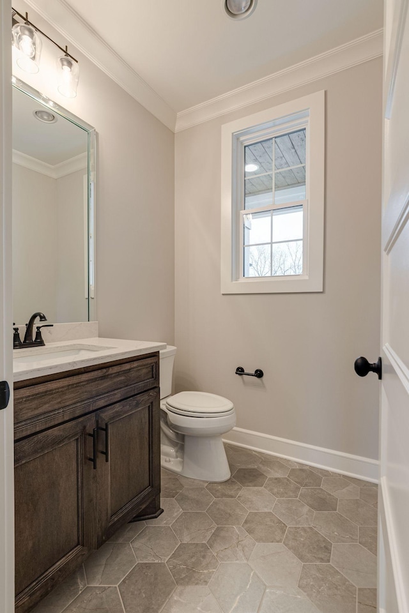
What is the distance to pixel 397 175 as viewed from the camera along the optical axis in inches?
22.7

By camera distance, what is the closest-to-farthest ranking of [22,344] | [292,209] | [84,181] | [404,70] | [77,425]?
1. [404,70]
2. [77,425]
3. [22,344]
4. [84,181]
5. [292,209]

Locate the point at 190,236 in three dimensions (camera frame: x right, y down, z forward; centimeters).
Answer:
(-12, -59, 256)

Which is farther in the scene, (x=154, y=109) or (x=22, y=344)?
(x=154, y=109)

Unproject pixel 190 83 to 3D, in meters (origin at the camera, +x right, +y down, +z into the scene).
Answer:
(-0.10, -1.61, 2.20)

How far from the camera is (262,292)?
223 cm

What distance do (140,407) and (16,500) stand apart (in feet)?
1.91

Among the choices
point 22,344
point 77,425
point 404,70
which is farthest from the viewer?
point 22,344

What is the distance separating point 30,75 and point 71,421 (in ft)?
5.39

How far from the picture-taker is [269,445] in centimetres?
223

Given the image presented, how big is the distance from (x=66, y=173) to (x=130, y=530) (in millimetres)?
1892

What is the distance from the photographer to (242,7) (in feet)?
5.32

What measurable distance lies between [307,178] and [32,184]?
1.70 m

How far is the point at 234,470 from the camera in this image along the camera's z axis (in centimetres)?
199

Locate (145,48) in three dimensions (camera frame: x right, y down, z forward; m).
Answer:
(-0.37, -1.60, 1.89)

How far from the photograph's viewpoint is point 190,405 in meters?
1.88

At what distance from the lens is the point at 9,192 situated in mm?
637

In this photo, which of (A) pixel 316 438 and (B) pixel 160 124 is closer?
(A) pixel 316 438

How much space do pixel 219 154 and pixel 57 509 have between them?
2.41 meters

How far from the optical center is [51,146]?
164cm

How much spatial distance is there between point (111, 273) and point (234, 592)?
1699 mm

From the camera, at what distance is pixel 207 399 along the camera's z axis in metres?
2.01

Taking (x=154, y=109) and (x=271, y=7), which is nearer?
(x=271, y=7)
